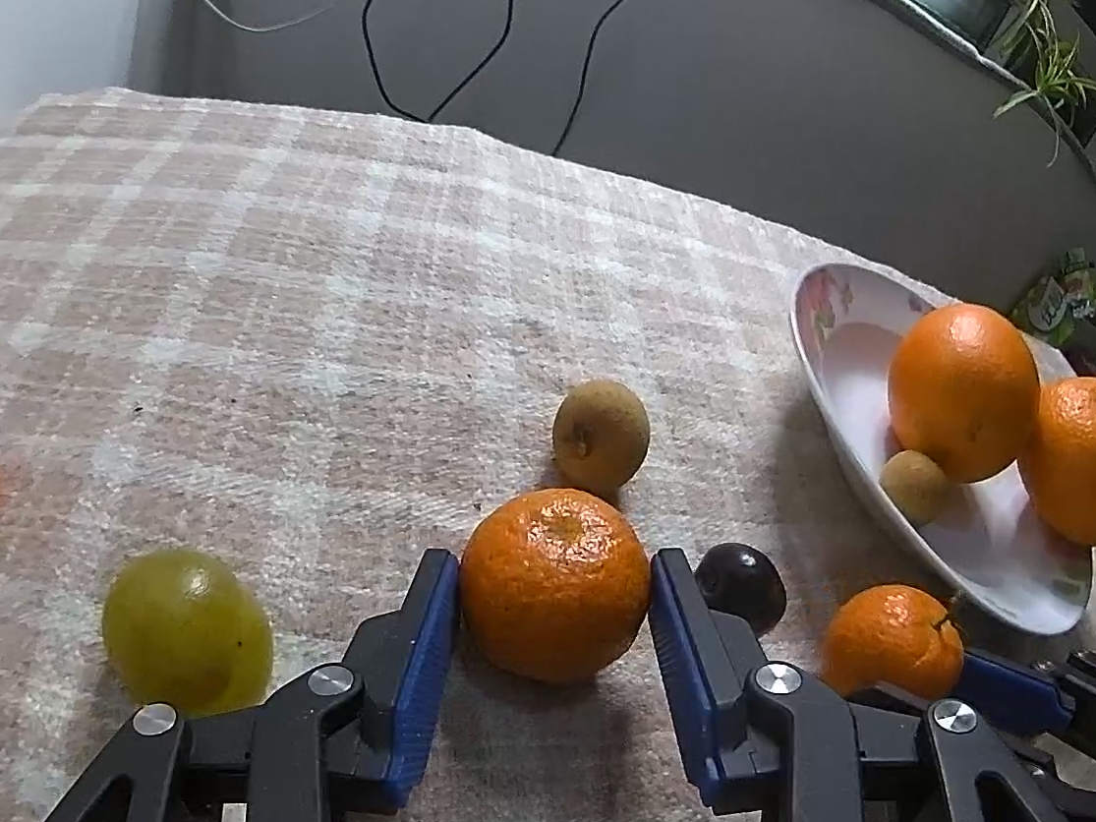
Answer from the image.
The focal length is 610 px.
### With equal real widths, which would appear wider in the image: the green fruit at (186,637) or the dark fruit at (738,579)?
The green fruit

### Reading the scene left to right like a line of text, which comes first, the dark fruit at (738,579) or the green fruit at (186,637)?
The green fruit

### Which half, bottom or top, does the green fruit at (186,637) occupy after the frame is given a three-quarter turn anticlockwise?
Top

### Cropping steadily from the left border, which object starts losing pixels first: the small orange fruit at (552,579) or the dark fruit at (738,579)?
The small orange fruit

